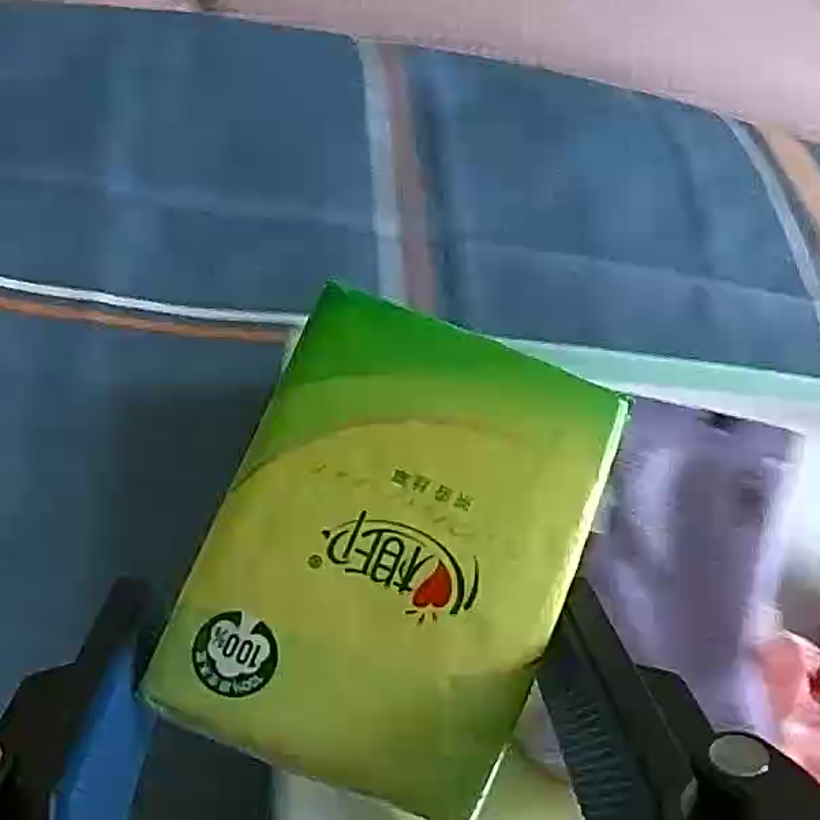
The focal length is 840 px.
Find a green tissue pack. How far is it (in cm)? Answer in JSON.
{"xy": [388, 538], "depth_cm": 10.7}
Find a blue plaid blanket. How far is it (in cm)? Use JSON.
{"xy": [21, 183], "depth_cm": 26.4}
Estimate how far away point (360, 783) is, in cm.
9.8
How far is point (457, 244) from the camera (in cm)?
29.3
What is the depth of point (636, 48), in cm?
40.4
